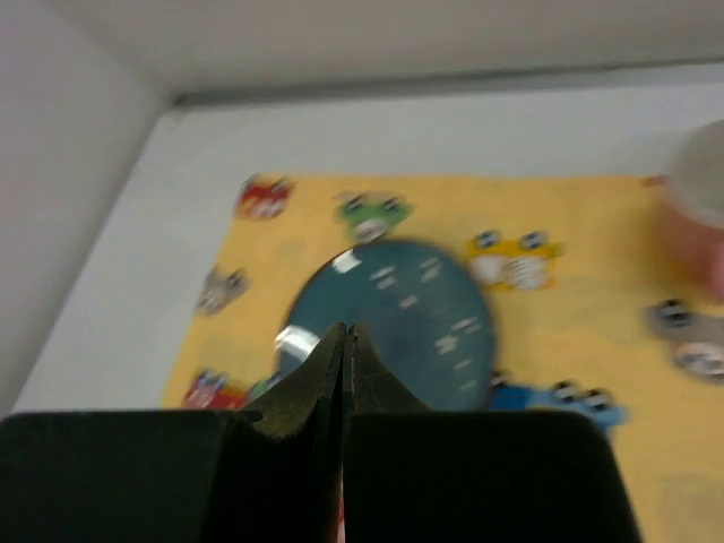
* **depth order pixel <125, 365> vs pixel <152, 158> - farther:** pixel <152, 158>
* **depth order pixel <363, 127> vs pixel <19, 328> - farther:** pixel <19, 328>
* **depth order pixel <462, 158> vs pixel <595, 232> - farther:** pixel <462, 158>
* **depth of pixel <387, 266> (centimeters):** 44
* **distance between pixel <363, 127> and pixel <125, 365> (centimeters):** 42
